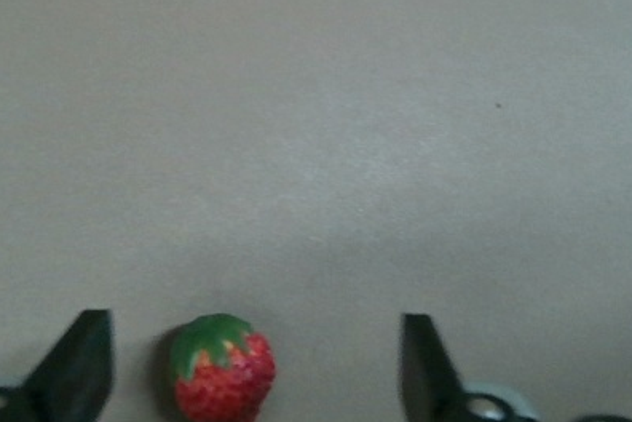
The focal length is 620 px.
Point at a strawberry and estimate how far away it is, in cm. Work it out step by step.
Location: (221, 358)
Opposite edges: (171, 352), (269, 391)
Size in pixels = √((269 − 171)² + (391 − 352)²) = 105 px
Actual size ≈ 3.1 cm
Distance from the camera = focal length × actual size ÷ size in pixels = 620 × 3.1 ÷ 105 = 18.3 cm
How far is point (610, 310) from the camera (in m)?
0.257
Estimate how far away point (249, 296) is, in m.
0.211
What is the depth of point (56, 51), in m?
0.211
